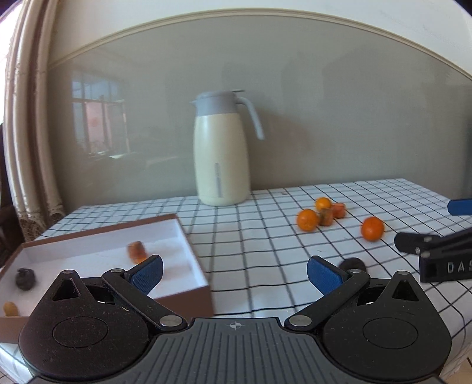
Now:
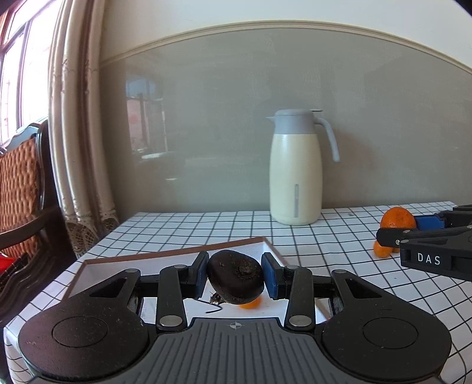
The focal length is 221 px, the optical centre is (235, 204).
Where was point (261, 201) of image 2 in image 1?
[193, 187]
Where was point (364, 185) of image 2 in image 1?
[300, 165]
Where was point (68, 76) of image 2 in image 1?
[20, 79]
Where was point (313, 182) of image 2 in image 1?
[235, 161]
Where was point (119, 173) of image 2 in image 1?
[65, 169]
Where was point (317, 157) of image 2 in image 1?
[238, 136]
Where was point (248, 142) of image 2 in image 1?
[177, 129]
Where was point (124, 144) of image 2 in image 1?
[68, 141]
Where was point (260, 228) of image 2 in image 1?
[185, 211]
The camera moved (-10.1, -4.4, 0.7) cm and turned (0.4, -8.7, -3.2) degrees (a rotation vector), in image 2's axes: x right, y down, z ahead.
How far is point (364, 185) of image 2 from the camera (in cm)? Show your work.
Match in image 1: (300, 165)
Lens distortion: too large to triangulate
Estimated depth ≈ 60.2 cm
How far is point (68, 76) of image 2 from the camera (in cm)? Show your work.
Match in image 1: (20, 79)
Lens distortion: too large to triangulate
Estimated depth ≈ 45.4 cm
